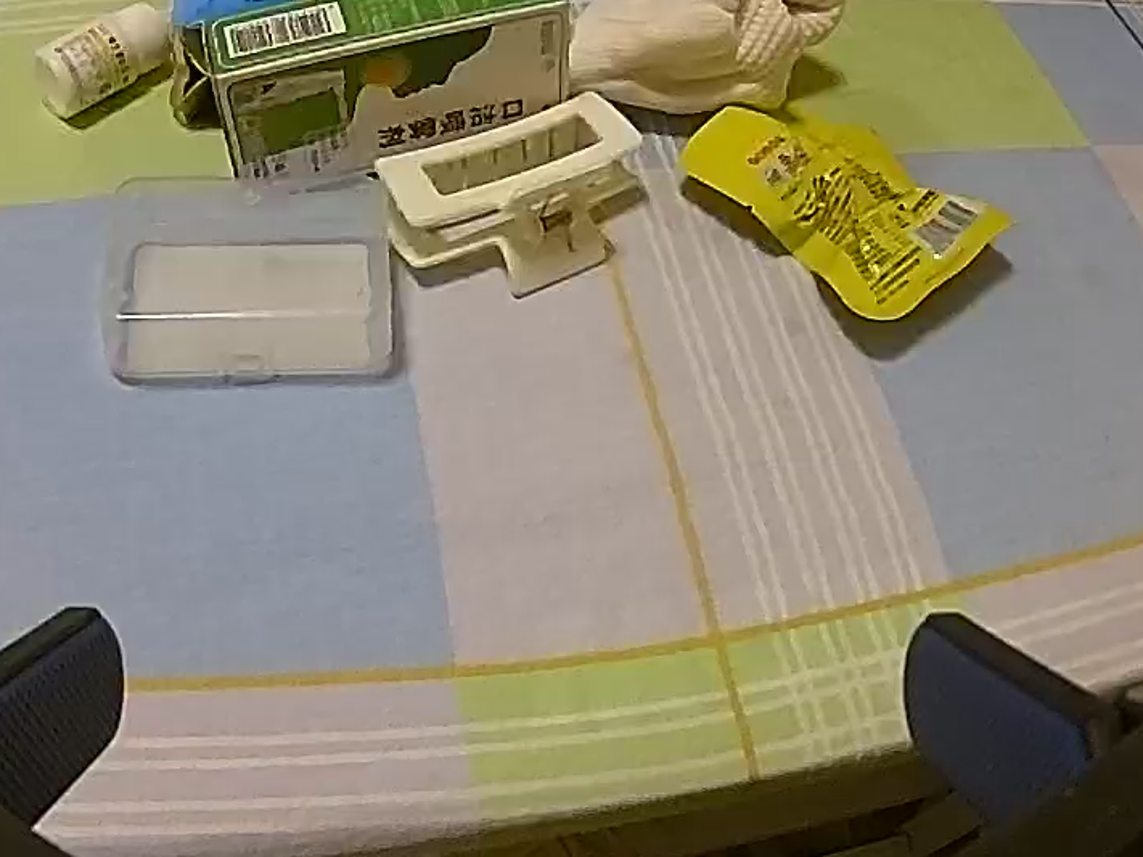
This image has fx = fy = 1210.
Getting the small white bottle at (113, 50) to the white glove at (703, 36) means moving it which way on screen, right or left?
A: left B: right
B
Which horizontal direction does the white clip at (524, 187) take toward the small white bottle at (113, 50) in this image, right or left?
A: right B: left
B
How must the yellow snack pouch at (836, 201) translate in the camera frame (left/right, up/down, forward/back) to arrive where the small white bottle at (113, 50) is?
A: 25.2cm right, 5.6cm up, 0.6cm forward B: 25.2cm left, 5.6cm up, 0.6cm forward C: 25.2cm right, 5.6cm down, 0.6cm forward D: 25.2cm left, 5.6cm down, 0.6cm forward
B
The white glove at (703, 36) won't move. To reach it, does the white clip at (524, 187) go up or down in the image?
A: up B: down
A
